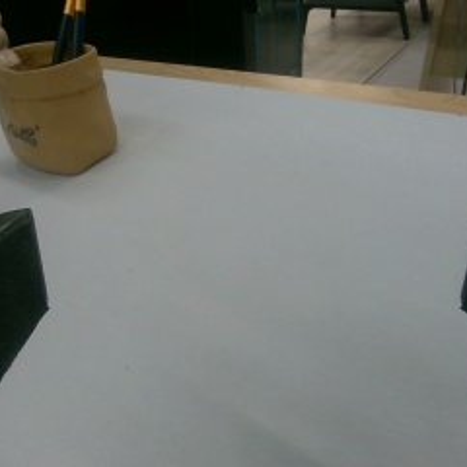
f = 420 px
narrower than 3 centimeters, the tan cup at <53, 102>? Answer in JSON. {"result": false}
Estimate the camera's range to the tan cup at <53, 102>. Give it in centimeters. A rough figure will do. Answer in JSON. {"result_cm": 28}
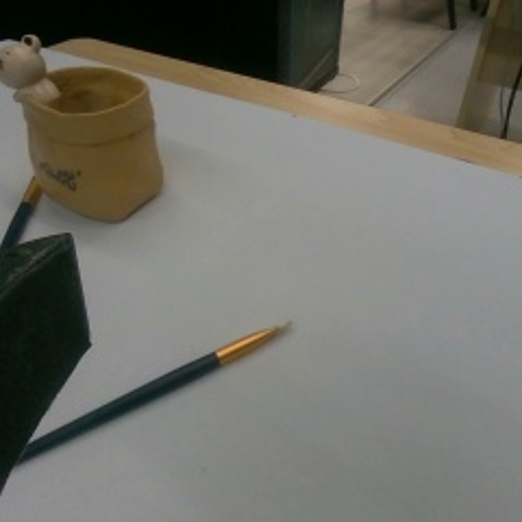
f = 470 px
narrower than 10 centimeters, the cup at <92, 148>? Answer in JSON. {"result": true}
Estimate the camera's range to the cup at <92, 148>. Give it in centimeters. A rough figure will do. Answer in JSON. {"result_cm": 28}
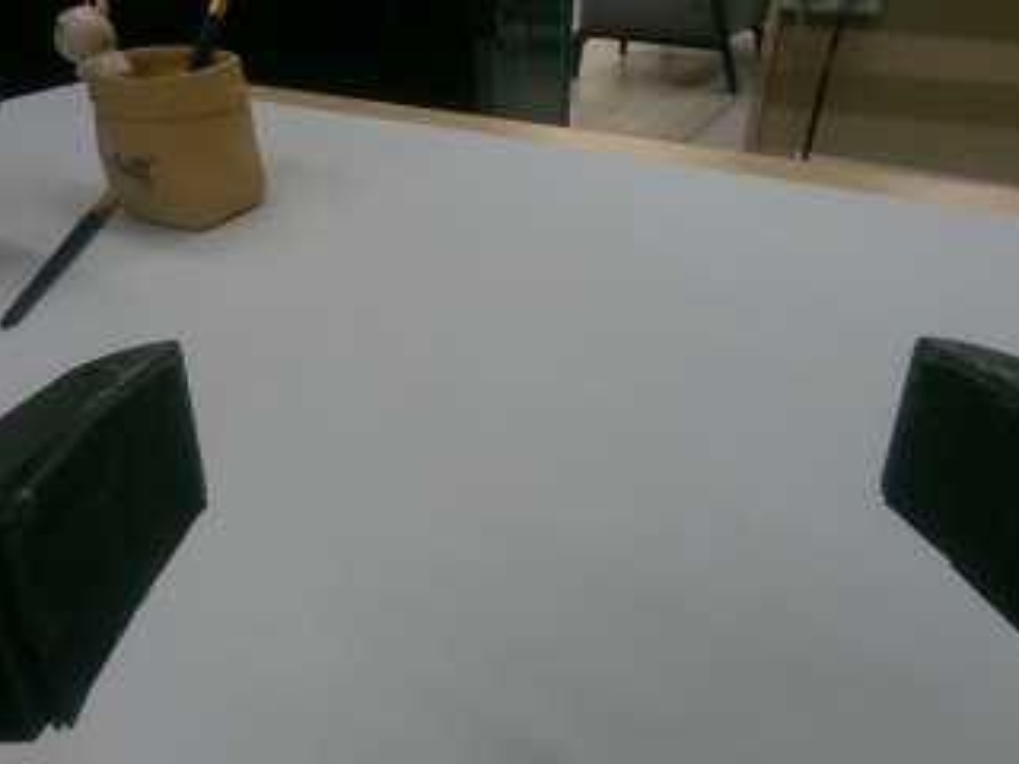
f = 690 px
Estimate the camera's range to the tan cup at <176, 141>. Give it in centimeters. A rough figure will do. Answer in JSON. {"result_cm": 34}
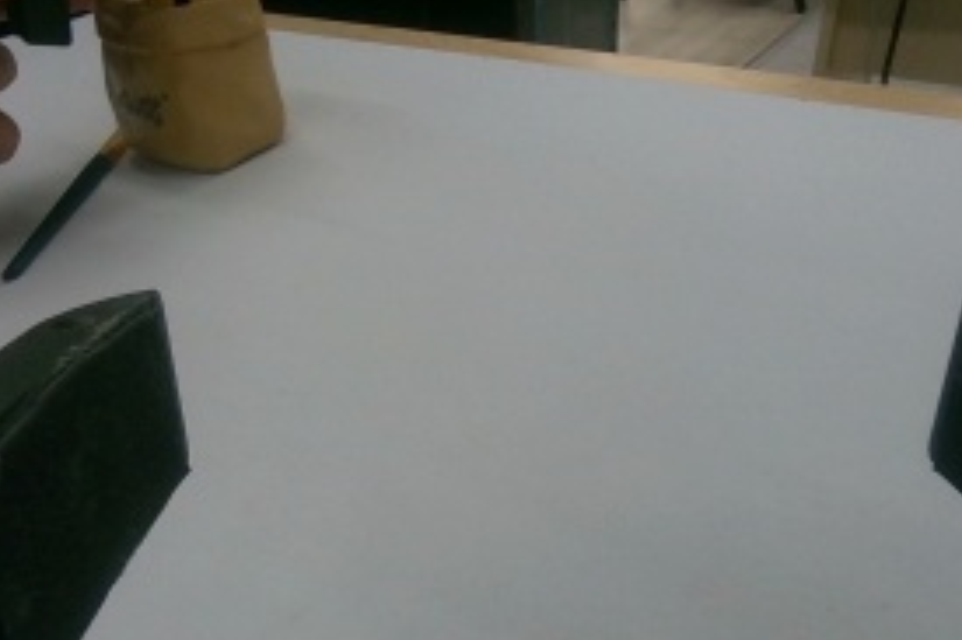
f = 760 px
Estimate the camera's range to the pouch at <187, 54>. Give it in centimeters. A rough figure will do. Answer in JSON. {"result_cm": 34}
